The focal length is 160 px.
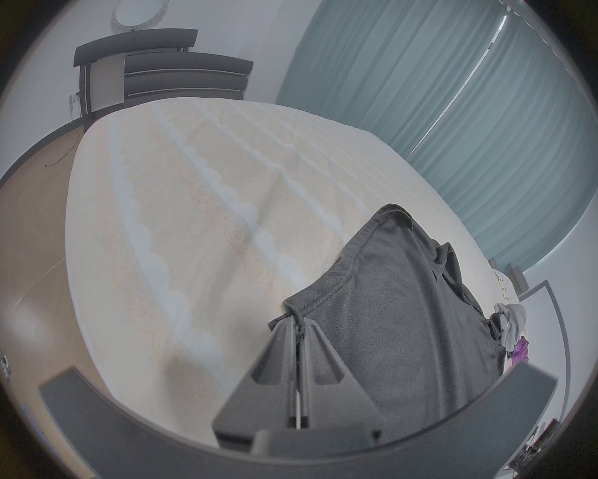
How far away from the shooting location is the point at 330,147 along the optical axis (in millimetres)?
316

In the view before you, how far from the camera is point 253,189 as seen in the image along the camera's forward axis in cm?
14.8

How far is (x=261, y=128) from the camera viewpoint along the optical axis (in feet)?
0.79

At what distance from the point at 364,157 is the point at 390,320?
1.345ft

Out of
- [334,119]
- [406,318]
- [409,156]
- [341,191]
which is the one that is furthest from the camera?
[334,119]

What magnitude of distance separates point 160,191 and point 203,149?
3.13 inches

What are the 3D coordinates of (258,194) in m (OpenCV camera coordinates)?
(-0.037, -0.043, 0.146)

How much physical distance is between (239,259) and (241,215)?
3.8cm

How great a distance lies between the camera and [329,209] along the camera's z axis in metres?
0.18

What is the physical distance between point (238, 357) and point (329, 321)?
0.06 metres

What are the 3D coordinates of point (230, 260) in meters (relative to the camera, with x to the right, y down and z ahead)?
(-0.045, 0.014, 0.103)

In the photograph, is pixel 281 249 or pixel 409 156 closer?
pixel 281 249

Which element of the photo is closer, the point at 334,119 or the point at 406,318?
the point at 406,318

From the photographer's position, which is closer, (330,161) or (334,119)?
(330,161)

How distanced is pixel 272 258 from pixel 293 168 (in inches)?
5.23

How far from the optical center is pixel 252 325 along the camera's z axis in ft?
0.29

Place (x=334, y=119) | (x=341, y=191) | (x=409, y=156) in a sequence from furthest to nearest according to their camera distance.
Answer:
(x=334, y=119), (x=409, y=156), (x=341, y=191)

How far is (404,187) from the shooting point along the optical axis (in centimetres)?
40.4

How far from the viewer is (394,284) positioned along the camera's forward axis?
0.474 feet

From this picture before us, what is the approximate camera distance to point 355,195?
0.743ft

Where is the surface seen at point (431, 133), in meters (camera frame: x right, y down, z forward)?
(1.095, -0.875, 0.929)

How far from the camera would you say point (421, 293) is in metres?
0.15

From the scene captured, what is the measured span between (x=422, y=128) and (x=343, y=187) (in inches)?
58.35
